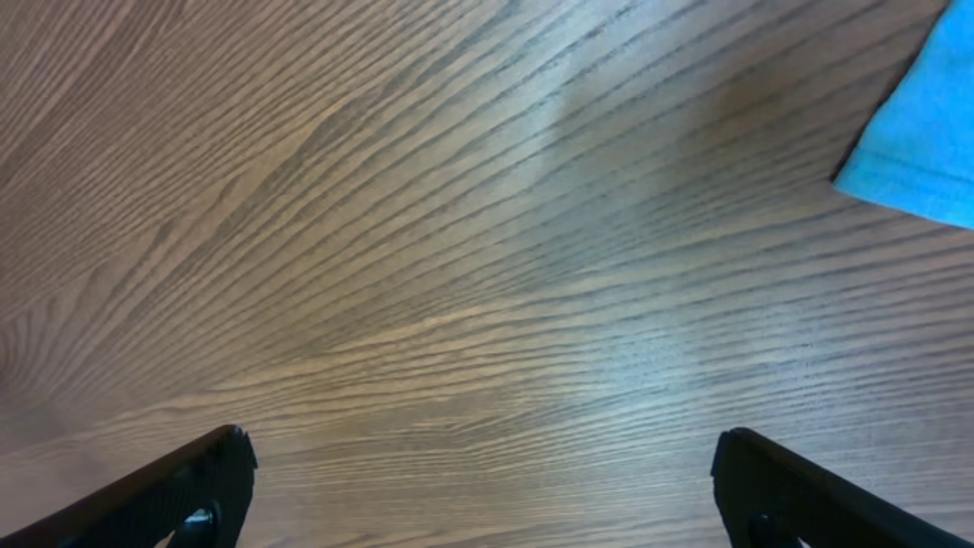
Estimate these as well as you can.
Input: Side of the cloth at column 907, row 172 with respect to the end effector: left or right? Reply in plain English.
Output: Going by the photo, right.
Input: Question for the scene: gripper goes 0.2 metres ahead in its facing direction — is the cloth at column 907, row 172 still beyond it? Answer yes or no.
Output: No
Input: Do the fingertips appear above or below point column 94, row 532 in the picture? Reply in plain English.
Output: The fingertips appear above point column 94, row 532 in the picture.
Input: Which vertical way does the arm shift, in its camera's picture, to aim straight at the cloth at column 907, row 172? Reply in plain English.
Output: Looks like up.
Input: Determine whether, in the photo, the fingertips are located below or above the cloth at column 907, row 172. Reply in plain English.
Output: The fingertips appear below the cloth at column 907, row 172 in the photo.
